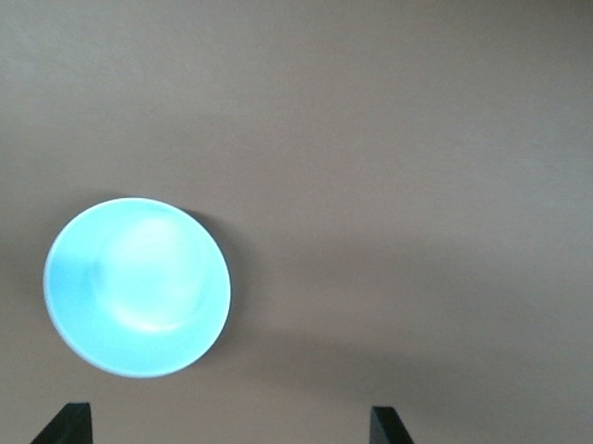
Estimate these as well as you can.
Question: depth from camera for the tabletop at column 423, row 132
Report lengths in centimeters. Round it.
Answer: 34

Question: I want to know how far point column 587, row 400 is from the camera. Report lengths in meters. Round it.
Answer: 0.38

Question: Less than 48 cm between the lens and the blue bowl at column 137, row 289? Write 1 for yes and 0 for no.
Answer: 1

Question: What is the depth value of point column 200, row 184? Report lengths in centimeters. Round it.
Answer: 33

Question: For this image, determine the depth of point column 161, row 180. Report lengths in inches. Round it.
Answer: 13

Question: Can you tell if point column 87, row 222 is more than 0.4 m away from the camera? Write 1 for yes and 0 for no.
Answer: 0

